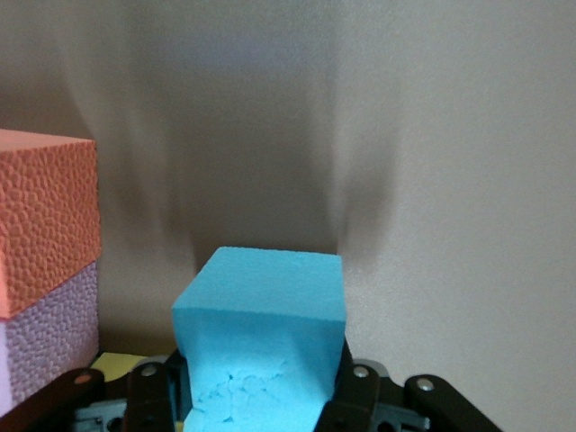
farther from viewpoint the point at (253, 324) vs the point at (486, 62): point at (486, 62)
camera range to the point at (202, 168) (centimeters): 16.3
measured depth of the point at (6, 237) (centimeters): 11.6
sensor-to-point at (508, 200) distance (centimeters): 16.1
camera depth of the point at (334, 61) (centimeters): 14.7
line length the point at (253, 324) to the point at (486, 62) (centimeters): 14.1
